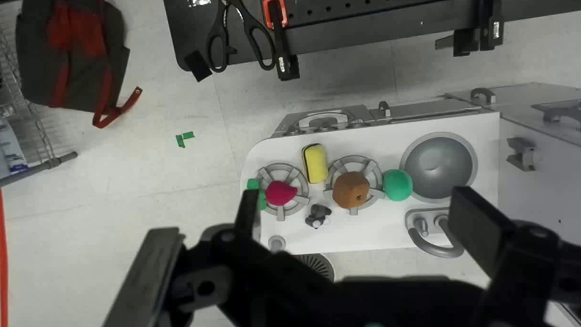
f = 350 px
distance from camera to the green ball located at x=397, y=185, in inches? 29.3 inches
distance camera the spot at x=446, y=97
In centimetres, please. 110.2 centimetres
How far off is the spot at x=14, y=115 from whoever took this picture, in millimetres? 1221 millimetres
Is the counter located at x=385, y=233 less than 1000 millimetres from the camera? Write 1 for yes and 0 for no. 1
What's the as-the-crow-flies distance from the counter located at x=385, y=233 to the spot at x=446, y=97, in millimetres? 529 millimetres
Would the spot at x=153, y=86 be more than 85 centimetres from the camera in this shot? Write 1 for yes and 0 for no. 1
